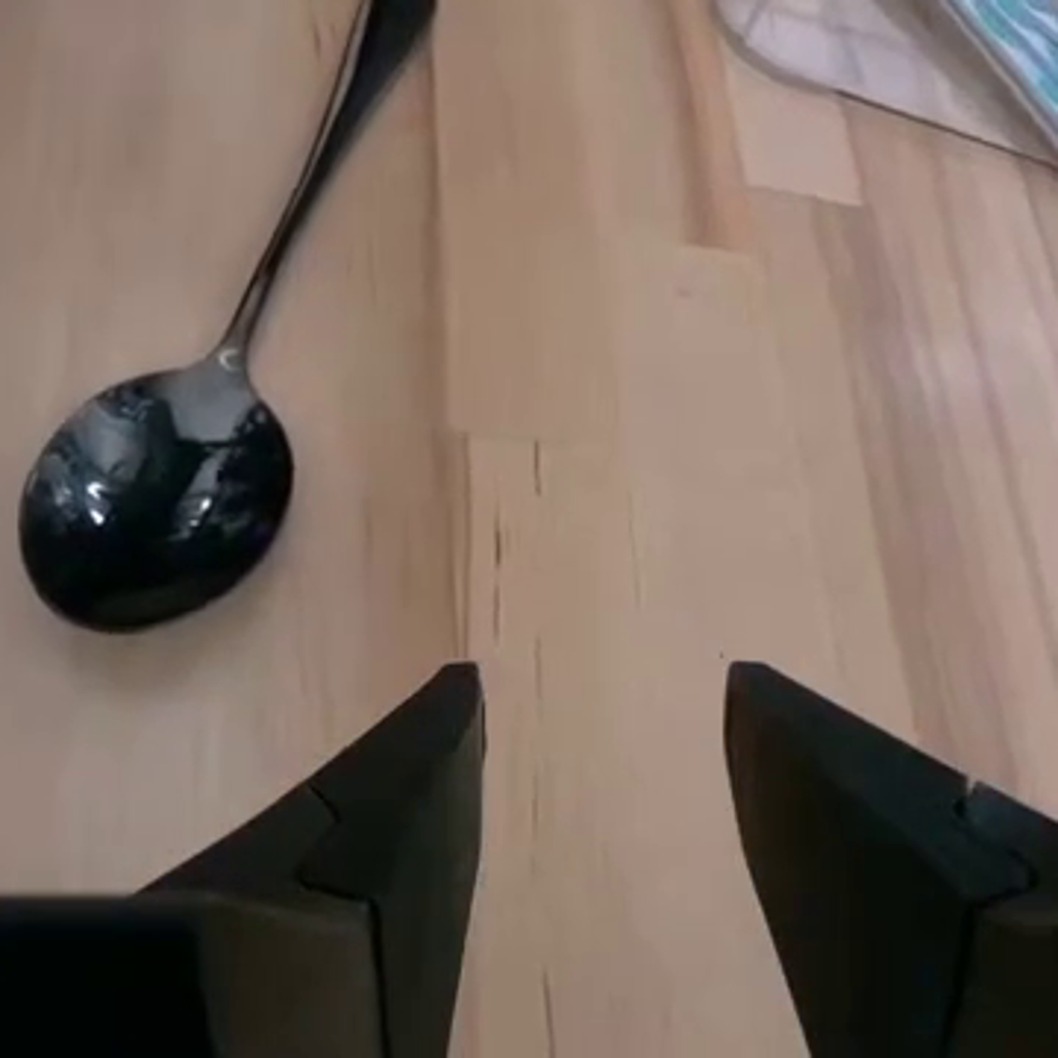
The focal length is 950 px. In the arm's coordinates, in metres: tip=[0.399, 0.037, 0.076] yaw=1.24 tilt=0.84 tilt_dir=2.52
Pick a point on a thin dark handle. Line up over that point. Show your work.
Thin dark handle: at (342, 127)
Where the gripper would land: (440, 809)
Error right in the picture ≈ -0.034 m
Error up in the picture ≈ 0.165 m
Picture right, in the arm's axes = (cos(yaw), sin(yaw)) = (cos(1.24), sin(1.24)) = (0.325, 0.946)
Picture up, in the arm's axes = (-sin(yaw), cos(yaw)) = (-0.946, 0.325)
Move = error right · picture right + error up · picture up = -0.034 · (0.325, 0.946) + 0.165 · (-0.946, 0.325) = (-0.167, 0.021) m
Goal = tip + move = (0.399, 0.037) + (-0.167, 0.021) = (0.232, 0.058) m
Length of the move = √((-0.167)² + 0.021²) = 0.168 m
Lined up before the move (within 0.02 m)? 0.168 ≥ 0.02, so no
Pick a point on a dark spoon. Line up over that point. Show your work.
Dark spoon: at (160, 486)
Where the gripper would land: (440, 809)
Error right in the picture ≈ -0.059 m
Error up in the picture ≈ 0.048 m
Picture right, in the arm's axes = (cos(yaw), sin(yaw)) = (cos(1.24), sin(1.24)) = (0.325, 0.946)
Picture up, in the arm's axes = (-sin(yaw), cos(yaw)) = (-0.946, 0.325)
Move = error right · picture right + error up · picture up = -0.059 · (0.325, 0.946) + 0.048 · (-0.946, 0.325) = (-0.065, -0.040) m
Goal = tip + move = (0.399, 0.037) + (-0.065, -0.040) = (0.334, -0.003) m
Length of the move = √((-0.065)² + (-0.040)²) = 0.076 m
Lined up before the move (within 0.02 m)? 0.076 ≥ 0.02, so no
